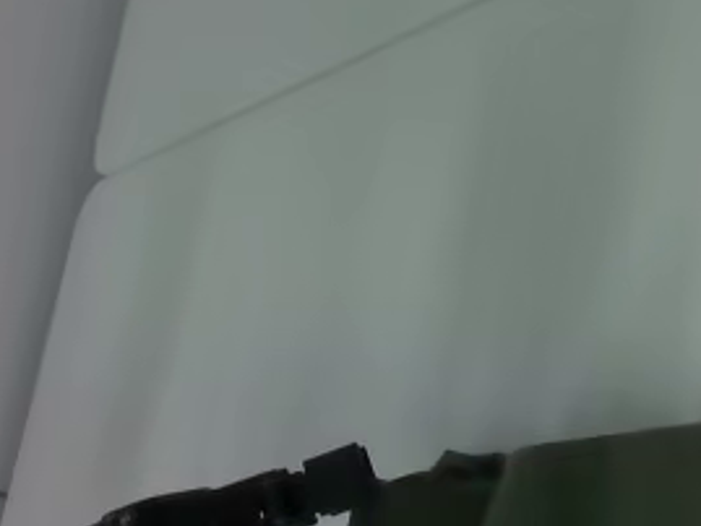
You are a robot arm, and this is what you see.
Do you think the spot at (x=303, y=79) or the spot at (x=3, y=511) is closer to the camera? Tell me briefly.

The spot at (x=303, y=79) is closer.

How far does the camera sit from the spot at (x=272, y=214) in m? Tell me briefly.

The spot at (x=272, y=214) sits about 0.770 meters away.

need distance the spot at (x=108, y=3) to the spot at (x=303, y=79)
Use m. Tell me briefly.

It's about 0.352 meters.

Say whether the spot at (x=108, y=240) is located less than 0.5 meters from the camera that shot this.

no

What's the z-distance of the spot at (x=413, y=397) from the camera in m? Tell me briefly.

Depth: 0.608 meters.

